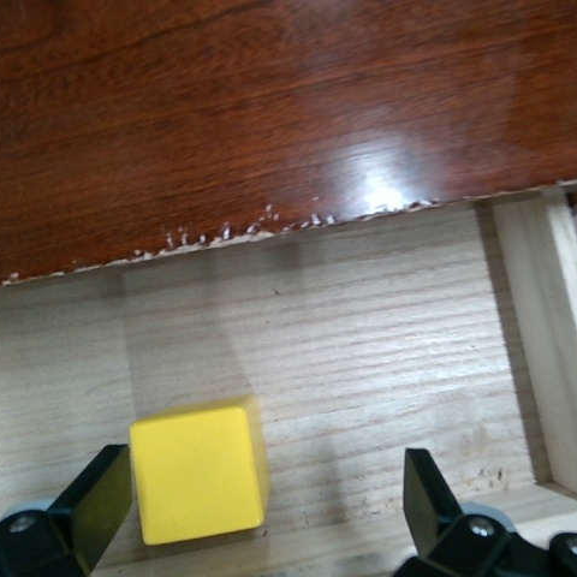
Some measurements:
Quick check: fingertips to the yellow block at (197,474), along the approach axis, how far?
0.9 inches in the pointing direction.
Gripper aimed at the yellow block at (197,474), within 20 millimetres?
No.
